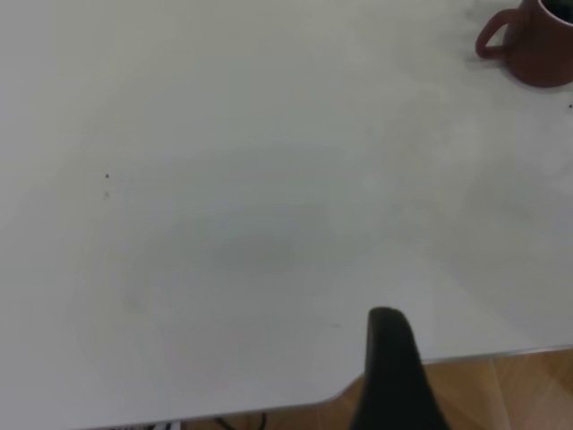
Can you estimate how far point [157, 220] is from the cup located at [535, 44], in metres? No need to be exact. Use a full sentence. Measured point to point, the cup located at [535, 44] and point [157, 220] are 0.40 m apart.
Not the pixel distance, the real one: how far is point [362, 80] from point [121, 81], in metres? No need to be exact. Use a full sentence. The straight-line distance between point [362, 80] and point [121, 81] is 0.26 m.
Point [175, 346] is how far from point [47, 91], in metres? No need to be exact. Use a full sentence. The direct distance between point [47, 91] and point [175, 346] works out to 0.32 m.
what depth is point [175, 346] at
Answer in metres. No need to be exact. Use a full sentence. Seen from the camera, point [175, 346] lies at a depth of 0.47 m.
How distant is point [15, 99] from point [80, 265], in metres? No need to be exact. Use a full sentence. Going straight from point [80, 265] to point [15, 99] covers 0.22 m.
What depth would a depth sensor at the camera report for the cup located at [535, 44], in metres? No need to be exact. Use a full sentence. The camera sees the cup located at [535, 44] at a depth of 0.54 m.
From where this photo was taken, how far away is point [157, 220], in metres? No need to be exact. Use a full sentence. The range from the camera to point [157, 220] is 0.52 m.
